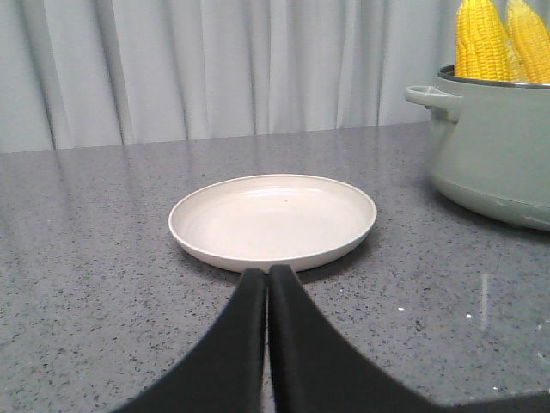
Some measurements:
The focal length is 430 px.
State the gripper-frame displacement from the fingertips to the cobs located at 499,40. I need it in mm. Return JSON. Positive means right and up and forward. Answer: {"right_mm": 236, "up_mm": 52, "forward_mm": 346}
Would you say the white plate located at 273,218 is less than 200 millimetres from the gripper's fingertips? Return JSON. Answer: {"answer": false}
